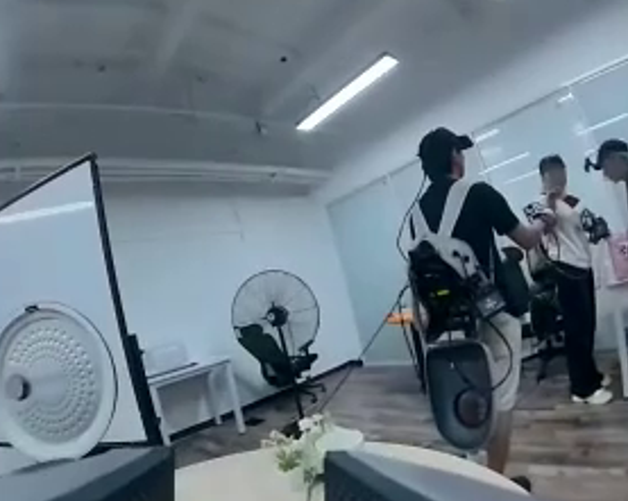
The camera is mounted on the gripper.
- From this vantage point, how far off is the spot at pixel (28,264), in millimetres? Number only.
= 870
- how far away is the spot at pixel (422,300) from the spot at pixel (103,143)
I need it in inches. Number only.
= 125.0
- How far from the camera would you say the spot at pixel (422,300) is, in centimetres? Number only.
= 141.7
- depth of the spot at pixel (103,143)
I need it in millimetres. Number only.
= 2910
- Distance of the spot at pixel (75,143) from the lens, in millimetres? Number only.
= 2723
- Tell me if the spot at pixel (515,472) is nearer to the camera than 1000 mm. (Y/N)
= N
